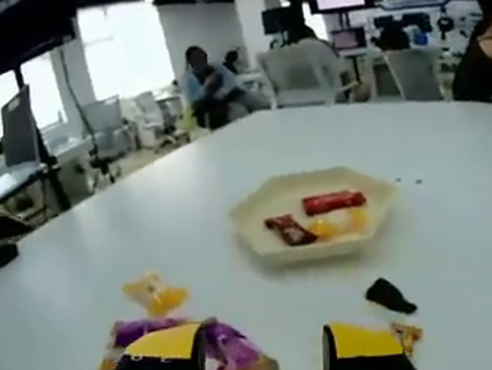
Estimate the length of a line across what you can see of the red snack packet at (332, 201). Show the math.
Physical size: about 8.4 cm
Edges: (305, 207), (365, 195)
Size in pixels = sqrt((365 - 305)^2 + (207 - 195)^2) = 61 px
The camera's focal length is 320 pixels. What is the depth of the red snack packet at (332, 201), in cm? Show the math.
Depth = focal length * physical size / size in pixels = 320 * 8.4 / 61 = 44.1 cm
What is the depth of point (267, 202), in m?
0.47
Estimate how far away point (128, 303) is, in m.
0.32
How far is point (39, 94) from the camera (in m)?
3.71
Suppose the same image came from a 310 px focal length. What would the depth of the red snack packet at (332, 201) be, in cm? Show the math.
Depth = focal length * physical size / size in pixels = 310 * 8.4 / 61 = 42.7 cm
